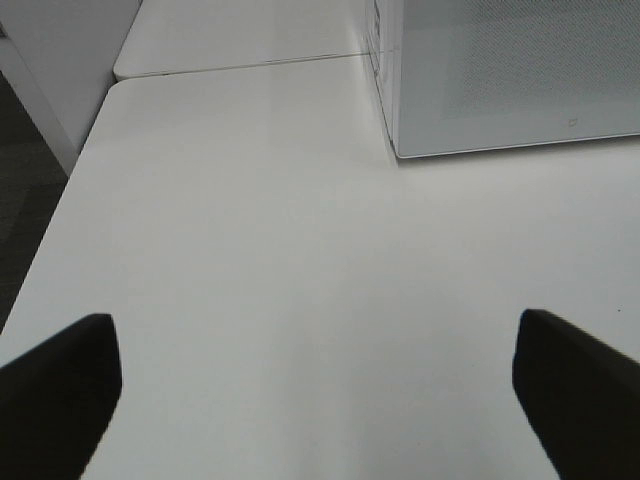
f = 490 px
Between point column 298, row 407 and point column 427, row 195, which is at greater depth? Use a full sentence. Of point column 298, row 407 and point column 427, row 195, the more distant from the viewpoint is point column 427, row 195.
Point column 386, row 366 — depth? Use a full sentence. The depth of point column 386, row 366 is 0.378m.
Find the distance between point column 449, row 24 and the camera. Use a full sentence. Point column 449, row 24 appears at a camera distance of 0.409m.
